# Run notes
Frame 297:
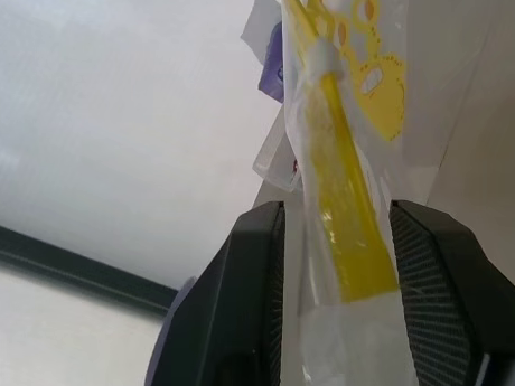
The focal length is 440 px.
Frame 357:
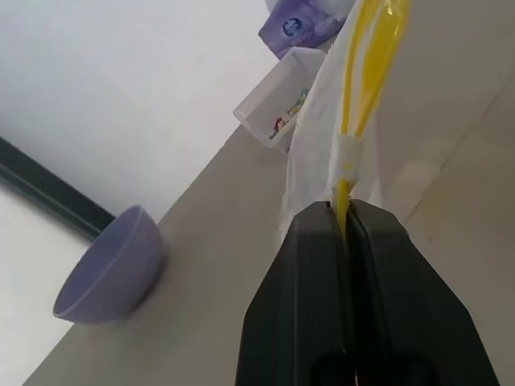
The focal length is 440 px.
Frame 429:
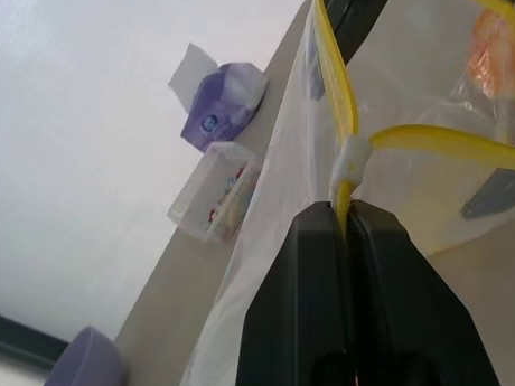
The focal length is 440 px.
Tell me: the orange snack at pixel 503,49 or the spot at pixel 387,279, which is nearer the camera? spot at pixel 387,279
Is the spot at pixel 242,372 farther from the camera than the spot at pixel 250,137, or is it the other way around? spot at pixel 250,137
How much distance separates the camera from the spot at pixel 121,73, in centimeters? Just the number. 79.0
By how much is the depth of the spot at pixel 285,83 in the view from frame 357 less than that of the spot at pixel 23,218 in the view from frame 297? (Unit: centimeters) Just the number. 33.6
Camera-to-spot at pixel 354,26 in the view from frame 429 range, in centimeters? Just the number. 14.2
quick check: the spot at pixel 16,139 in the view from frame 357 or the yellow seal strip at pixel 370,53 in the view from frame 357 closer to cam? yellow seal strip at pixel 370,53 in the view from frame 357
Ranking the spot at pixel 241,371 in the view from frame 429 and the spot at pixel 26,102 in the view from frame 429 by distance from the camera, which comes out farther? spot at pixel 26,102 in the view from frame 429
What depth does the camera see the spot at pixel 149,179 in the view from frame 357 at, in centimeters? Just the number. 81.3
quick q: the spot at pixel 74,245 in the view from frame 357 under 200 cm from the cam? Yes.
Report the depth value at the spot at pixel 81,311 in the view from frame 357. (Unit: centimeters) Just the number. 43.6
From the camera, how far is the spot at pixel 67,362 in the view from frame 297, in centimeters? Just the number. 79.6
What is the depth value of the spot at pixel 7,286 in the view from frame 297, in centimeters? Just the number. 78.2
